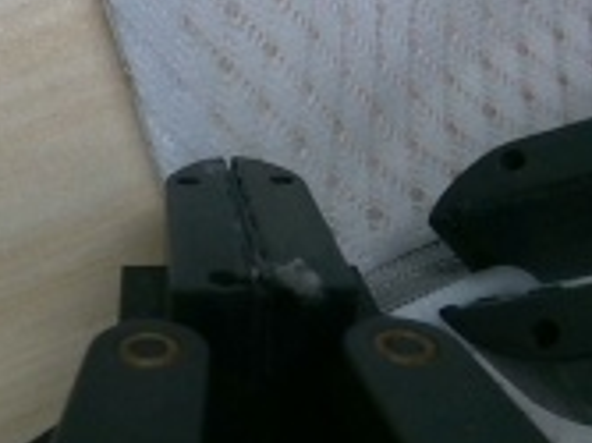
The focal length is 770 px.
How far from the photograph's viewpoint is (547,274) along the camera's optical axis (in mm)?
124

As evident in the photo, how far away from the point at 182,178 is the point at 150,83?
0.050 ft

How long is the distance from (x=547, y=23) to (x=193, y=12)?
64mm

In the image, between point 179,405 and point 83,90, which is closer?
point 179,405

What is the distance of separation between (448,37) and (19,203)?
0.247 feet

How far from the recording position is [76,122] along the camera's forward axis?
11.0 cm

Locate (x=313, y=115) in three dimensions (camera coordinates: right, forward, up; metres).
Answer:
(0.002, 0.123, 0.017)

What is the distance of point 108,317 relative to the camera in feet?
0.370

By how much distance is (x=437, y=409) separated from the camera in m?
0.057

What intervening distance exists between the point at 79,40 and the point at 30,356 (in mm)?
47

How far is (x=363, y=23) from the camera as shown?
0.125 meters

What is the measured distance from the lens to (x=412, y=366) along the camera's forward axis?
6.1 cm

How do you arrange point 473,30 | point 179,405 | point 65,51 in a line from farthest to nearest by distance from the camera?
point 473,30 > point 65,51 > point 179,405

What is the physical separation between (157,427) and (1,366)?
2.52 inches

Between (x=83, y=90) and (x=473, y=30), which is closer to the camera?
(x=83, y=90)

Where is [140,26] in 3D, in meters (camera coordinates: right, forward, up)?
(-0.023, 0.111, 0.029)

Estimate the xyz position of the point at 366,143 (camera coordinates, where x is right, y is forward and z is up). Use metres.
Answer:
(0.011, 0.127, 0.013)

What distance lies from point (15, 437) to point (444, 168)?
0.079 m

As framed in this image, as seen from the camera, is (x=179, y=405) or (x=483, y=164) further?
(x=483, y=164)

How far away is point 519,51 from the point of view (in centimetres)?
13.8

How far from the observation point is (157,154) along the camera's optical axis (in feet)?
0.373

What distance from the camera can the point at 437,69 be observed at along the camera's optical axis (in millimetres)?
132

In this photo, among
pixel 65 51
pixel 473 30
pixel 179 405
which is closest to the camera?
pixel 179 405
